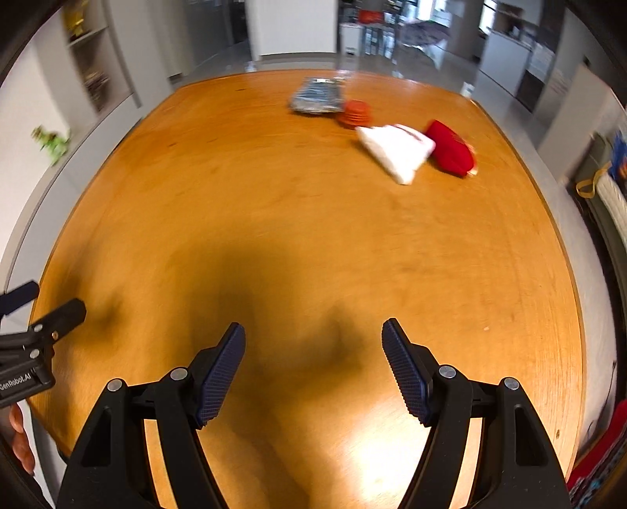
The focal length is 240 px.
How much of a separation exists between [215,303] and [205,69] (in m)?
2.748

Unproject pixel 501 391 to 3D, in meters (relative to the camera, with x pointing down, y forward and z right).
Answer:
(0.048, 0.060, 0.069)

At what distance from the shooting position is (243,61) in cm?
172.4

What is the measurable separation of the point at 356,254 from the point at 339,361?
8.6 centimetres

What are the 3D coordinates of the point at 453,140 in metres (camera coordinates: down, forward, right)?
(-0.147, 0.229, 0.167)

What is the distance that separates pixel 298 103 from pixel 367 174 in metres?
0.169

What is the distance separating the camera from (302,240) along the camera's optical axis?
0.201 m

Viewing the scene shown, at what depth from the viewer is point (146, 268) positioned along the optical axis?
7.43 inches

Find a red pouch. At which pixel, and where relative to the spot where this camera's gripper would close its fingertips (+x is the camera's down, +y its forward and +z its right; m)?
(450, 148), offset (-0.171, 0.099, 0.158)

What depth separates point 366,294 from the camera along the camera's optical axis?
179mm

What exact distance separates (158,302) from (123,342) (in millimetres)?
55

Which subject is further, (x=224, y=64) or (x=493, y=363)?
(x=224, y=64)

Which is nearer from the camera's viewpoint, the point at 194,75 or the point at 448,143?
the point at 448,143

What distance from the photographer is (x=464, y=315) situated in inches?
6.64

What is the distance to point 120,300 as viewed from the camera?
0.172m

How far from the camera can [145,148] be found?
286 millimetres

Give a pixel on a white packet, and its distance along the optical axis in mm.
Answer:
(396, 151), 231 mm

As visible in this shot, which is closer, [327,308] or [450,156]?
[327,308]

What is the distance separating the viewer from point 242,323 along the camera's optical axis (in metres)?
0.168
